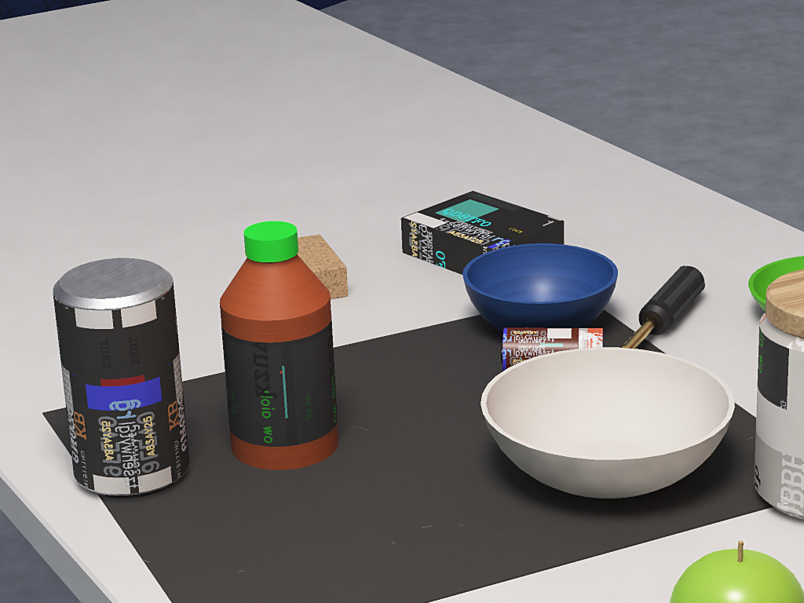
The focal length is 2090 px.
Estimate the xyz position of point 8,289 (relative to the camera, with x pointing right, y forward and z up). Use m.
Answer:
(-0.275, 1.458, 0.009)

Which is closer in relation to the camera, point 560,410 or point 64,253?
point 560,410

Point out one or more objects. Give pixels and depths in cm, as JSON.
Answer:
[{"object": "bottle", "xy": [279, 355], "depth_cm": 116.5}, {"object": "bowl", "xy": [540, 283], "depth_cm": 139.0}]

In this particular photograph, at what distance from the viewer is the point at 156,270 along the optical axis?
1156 millimetres

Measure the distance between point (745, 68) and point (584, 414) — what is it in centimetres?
304.2

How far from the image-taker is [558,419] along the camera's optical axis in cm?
121.2

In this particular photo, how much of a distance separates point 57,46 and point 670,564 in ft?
3.614

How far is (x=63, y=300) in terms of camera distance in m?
1.131

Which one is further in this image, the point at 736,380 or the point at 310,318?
the point at 736,380

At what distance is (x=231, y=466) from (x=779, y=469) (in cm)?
31.2

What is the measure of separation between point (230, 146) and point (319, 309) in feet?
1.878

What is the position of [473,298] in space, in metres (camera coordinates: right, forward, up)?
(0.045, 1.332, 0.002)

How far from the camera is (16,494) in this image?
1186 millimetres

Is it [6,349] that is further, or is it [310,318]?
[6,349]

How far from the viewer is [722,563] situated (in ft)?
3.178

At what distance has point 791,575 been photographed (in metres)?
0.973

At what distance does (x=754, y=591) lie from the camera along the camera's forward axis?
3.127 ft

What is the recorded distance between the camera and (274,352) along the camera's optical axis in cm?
116.5
